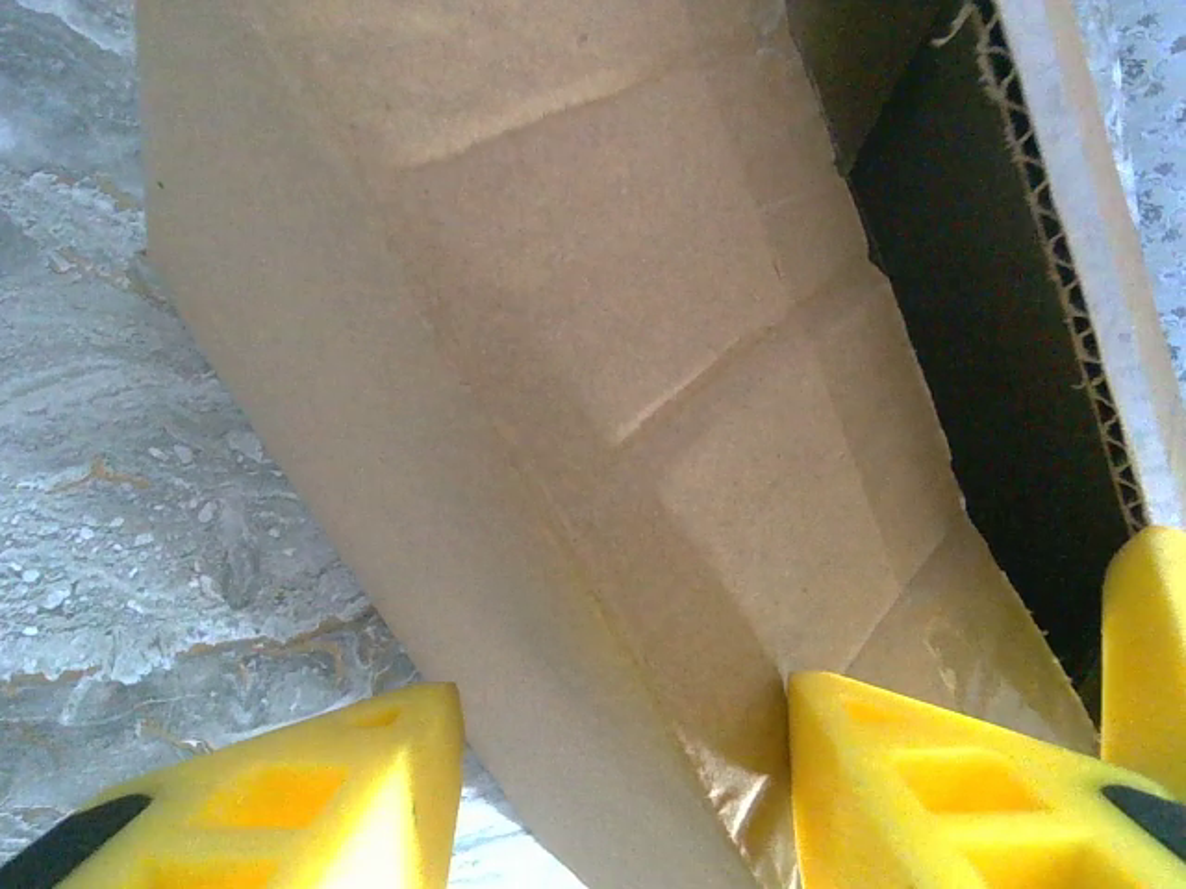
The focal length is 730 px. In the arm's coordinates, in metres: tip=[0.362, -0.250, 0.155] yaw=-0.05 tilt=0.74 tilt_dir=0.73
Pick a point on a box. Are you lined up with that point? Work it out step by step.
Box: at (521, 269)
Going straight down, the gripper lands at: (612, 719)
Error right in the image ≈ -0.021 m
Error up in the image ≈ 0.051 m
Image right, in the arm's axes = (cos(yaw), sin(yaw)) = (cos(-0.05), sin(-0.05)) = (0.999, -0.050)
Image up, in the arm's axes = (-sin(yaw), cos(yaw)) = (0.050, 0.999)
Move = error right × image right + error up × image up = -0.021 × (0.999, -0.050) + 0.051 × (0.050, 0.999) = (-0.018, 0.052) m
Target = tip + move = (0.362, -0.250) + (-0.018, 0.052) = (0.344, -0.198) m
Distance to move = √((-0.018)² + 0.052²) = 0.055 m
Lined up (within 0.02 m)? 0.055 ≥ 0.02, so no
